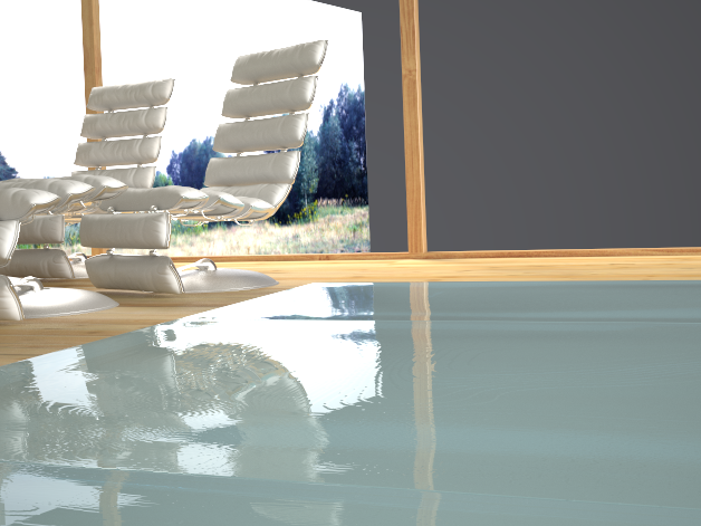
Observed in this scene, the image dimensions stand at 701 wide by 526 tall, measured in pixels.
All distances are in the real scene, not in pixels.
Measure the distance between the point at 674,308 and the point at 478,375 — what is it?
3.52 feet

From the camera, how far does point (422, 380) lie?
178 cm

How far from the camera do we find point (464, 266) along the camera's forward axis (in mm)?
4436

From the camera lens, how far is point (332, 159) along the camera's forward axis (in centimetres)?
516

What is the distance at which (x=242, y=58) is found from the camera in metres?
4.24

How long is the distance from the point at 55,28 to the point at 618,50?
1962 cm

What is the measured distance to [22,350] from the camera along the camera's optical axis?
2333 mm

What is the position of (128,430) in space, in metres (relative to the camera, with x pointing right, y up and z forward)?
(-0.33, -0.25, 1.47)

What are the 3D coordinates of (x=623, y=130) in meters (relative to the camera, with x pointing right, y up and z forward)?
(1.29, 0.63, 4.68)

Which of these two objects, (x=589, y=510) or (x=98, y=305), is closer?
(x=589, y=510)

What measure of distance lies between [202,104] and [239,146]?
1.36 m

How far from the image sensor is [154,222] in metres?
3.41

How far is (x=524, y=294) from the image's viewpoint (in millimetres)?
3170

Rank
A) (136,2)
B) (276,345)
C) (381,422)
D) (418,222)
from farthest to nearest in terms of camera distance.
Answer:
(136,2), (418,222), (276,345), (381,422)

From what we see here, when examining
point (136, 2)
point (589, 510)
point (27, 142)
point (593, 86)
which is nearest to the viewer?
point (589, 510)

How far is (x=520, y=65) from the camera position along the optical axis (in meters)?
4.81

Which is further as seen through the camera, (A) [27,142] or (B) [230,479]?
(A) [27,142]

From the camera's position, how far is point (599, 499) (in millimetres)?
1076

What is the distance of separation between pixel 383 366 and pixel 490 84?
3182mm

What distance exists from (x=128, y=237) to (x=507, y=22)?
2.30 meters

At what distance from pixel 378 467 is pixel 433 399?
1.32 ft

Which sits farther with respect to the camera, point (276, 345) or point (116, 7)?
point (116, 7)

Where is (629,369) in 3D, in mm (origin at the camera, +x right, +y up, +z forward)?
(506, -192, 1823)
